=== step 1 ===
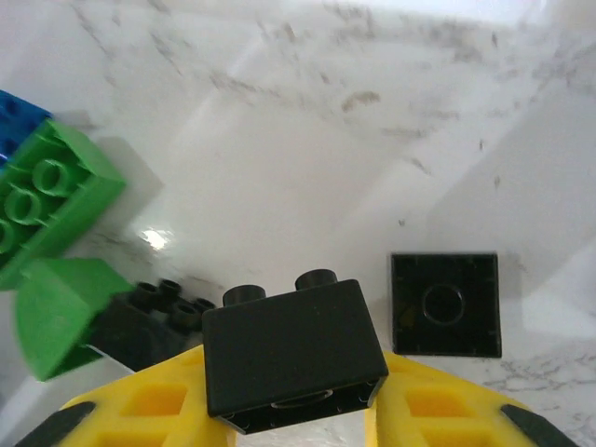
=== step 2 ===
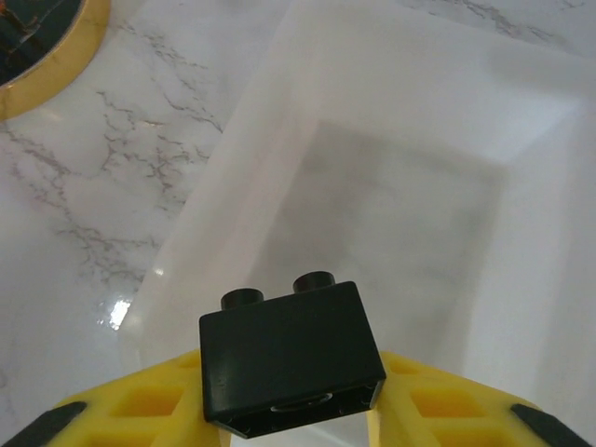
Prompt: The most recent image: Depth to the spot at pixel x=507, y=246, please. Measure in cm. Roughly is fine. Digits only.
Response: 17

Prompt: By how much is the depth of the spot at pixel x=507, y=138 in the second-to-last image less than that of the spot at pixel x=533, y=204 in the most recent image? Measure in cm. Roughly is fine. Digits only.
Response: 2

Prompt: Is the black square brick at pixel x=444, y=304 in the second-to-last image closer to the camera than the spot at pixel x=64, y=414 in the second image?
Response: No

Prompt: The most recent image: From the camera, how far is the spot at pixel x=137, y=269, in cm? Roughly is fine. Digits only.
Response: 19

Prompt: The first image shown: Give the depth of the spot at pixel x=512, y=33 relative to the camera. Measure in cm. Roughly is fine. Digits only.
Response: 14

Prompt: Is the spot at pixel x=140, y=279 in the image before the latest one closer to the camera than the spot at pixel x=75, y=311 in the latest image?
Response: Yes

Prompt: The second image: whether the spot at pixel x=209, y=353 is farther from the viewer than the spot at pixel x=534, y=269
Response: No

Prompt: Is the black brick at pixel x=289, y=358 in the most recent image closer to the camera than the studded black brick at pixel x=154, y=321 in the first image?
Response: Yes

